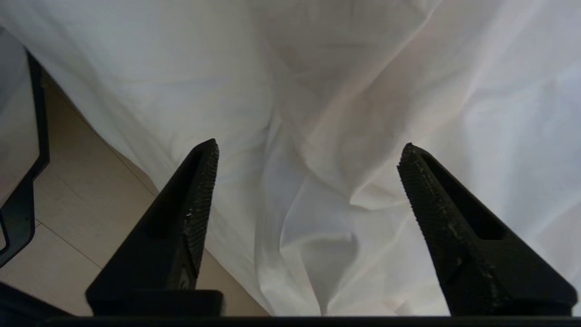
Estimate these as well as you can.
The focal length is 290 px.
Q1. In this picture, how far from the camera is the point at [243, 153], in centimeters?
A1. 22.3

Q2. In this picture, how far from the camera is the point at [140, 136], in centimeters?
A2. 22.6

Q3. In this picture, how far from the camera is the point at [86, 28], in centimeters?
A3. 18.0

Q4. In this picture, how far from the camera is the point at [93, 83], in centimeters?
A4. 21.0

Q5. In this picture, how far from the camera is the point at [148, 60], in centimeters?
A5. 19.5

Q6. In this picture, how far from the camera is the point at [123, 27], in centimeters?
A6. 18.2

